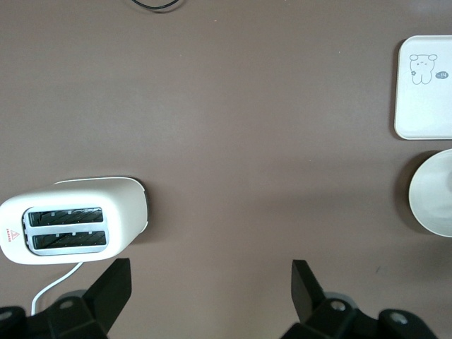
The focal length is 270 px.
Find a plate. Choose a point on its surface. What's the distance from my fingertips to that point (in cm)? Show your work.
Where the fingertips would meet: pixel (211, 276), depth: about 16.4 cm
Plate: pixel (431, 186), depth: about 62.3 cm
Forward = object depth - fingertip depth = 62.3 - 16.4 = 45.9 cm
Right of the fingertips: about 47.7 cm
Down from the fingertips: about -2.9 cm
Total distance = sqrt(forward^2 + right^2 + down^2) = sqrt(45.9^2 + 47.7^2 + (-2.9)^2) = 66.3 cm
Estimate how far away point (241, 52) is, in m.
0.585
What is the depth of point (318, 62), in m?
0.591
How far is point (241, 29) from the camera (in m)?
0.579
